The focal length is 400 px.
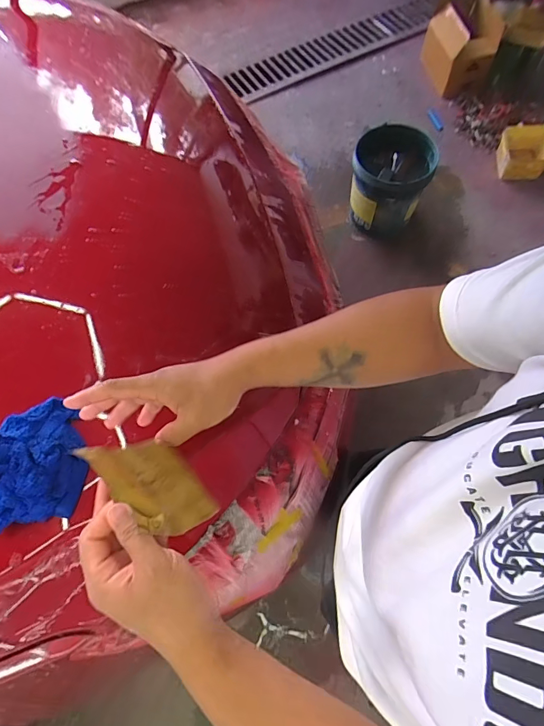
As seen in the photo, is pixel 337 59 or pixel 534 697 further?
pixel 337 59

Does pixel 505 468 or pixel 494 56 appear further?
pixel 494 56

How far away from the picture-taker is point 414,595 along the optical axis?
0.333m

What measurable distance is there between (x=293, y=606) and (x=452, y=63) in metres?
2.546

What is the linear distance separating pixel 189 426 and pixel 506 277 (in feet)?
1.070

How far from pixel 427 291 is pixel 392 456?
7.96 inches

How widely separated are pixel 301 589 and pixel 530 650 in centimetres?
119.5

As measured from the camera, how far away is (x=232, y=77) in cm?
230.8

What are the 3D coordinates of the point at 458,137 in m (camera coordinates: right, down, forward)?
(0.931, -1.130, 2.014)

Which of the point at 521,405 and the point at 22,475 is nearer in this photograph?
the point at 521,405

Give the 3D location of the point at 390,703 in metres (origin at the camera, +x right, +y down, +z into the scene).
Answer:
(0.135, 0.388, 0.460)

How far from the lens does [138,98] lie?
4.695 feet

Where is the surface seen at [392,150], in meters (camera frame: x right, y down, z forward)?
(0.500, -0.885, 1.677)

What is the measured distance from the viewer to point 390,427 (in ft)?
4.911

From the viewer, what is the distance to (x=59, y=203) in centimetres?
67.1

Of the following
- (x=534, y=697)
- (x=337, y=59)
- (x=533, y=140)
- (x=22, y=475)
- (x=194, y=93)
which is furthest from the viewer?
(x=337, y=59)

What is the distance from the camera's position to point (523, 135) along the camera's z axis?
1953 millimetres

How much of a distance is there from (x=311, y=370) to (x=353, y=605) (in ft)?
1.102

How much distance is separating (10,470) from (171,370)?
0.733 ft

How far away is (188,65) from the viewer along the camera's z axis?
3.633ft

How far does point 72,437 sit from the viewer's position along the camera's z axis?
512mm

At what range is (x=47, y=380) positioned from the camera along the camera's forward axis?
22.59 inches

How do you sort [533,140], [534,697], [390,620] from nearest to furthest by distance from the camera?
[534,697]
[390,620]
[533,140]
